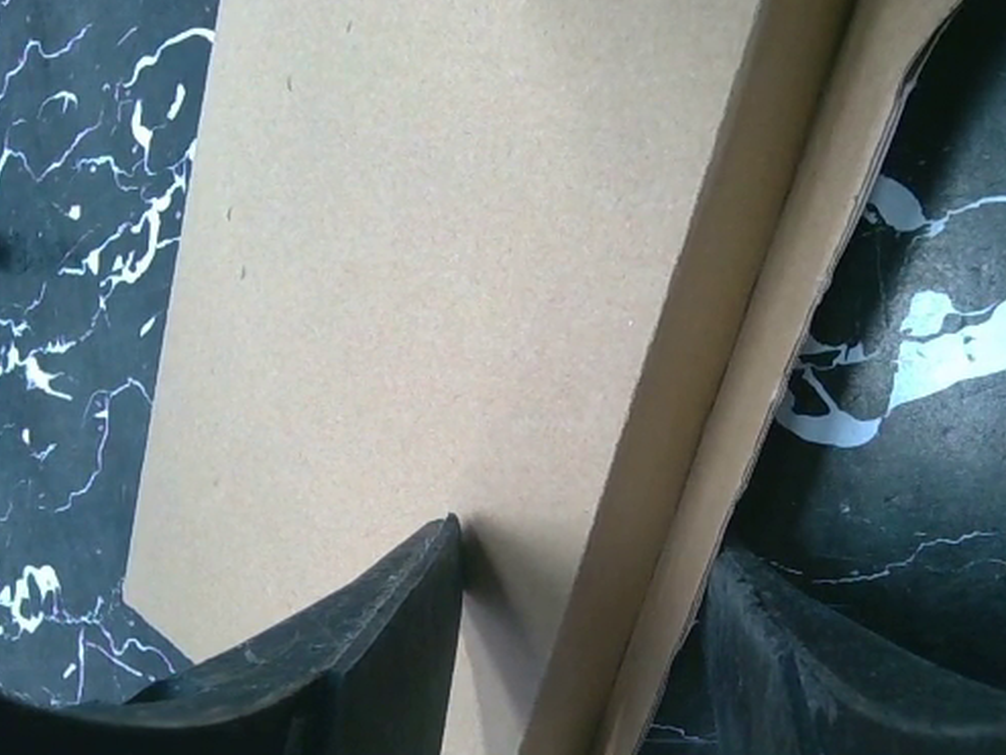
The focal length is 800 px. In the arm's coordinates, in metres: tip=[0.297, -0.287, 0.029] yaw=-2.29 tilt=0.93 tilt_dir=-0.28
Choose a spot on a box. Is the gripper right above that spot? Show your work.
Box: pixel (526, 210)
Spot straight below the gripper: (580, 550)
Error right in the image ≈ -0.002 m
Error up in the image ≈ 0.060 m
Image right, in the arm's axes = (cos(yaw), sin(yaw)) = (cos(-2.29), sin(-2.29)) = (-0.659, -0.752)
Image up, in the arm's axes = (-sin(yaw), cos(yaw)) = (0.752, -0.659)
Move = error right × image right + error up × image up = -0.002 × (-0.659, -0.752) + 0.060 × (0.752, -0.659) = (0.046, -0.038) m
New position = tip + move = (0.297, -0.287) + (0.046, -0.038) = (0.343, -0.325) m
Distance to move = √(0.046² + (-0.038)²) = 0.060 m
Lined up (within 0.02 m)? 0.060 ≥ 0.02, so no
